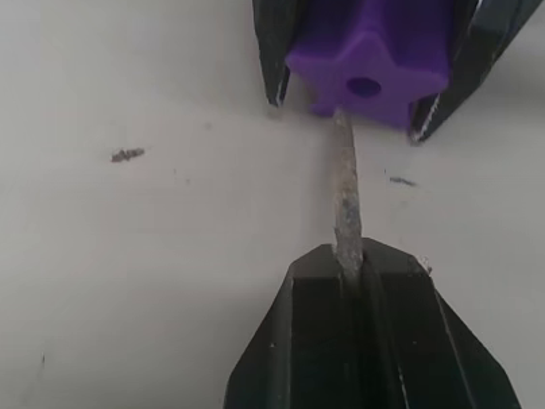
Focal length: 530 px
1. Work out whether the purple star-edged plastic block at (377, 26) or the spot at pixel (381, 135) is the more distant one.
spot at pixel (381, 135)
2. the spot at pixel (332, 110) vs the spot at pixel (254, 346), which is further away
spot at pixel (332, 110)
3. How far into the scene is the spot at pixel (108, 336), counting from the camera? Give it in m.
0.103
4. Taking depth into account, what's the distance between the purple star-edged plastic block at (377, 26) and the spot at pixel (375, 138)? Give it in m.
0.031
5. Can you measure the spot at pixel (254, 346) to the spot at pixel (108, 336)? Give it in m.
0.044
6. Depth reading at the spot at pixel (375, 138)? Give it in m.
0.119
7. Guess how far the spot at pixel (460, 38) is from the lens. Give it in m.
0.097
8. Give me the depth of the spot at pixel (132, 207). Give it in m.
0.114
